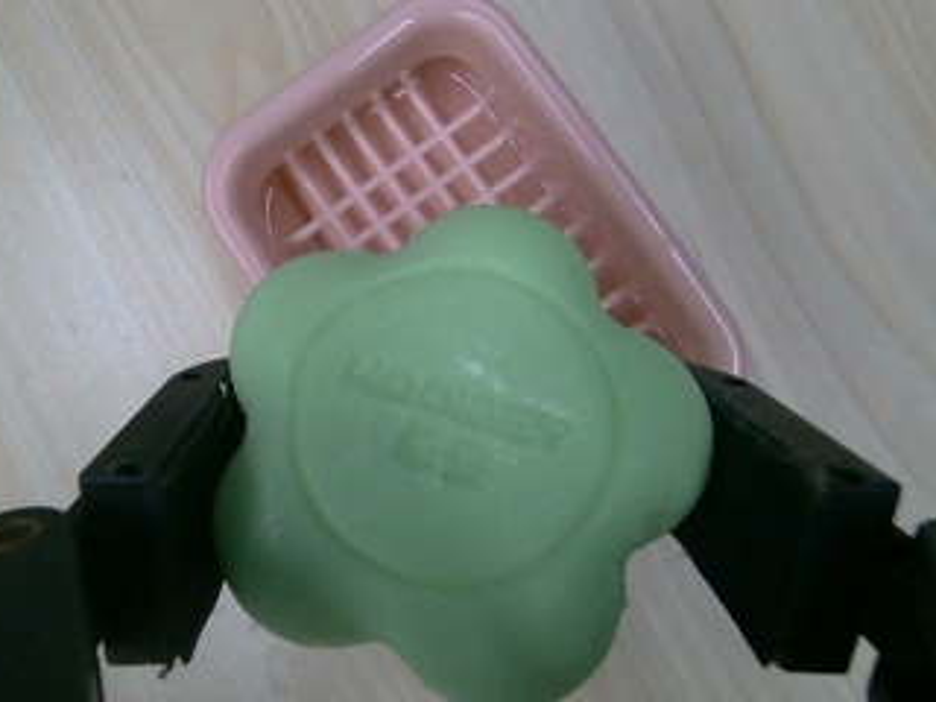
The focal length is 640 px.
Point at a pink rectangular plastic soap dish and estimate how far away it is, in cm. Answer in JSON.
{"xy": [428, 124], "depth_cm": 16.4}
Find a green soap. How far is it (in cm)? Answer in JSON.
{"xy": [478, 446], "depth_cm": 6.5}
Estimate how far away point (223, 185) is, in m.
0.148
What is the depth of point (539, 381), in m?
0.064
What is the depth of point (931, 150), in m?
0.169
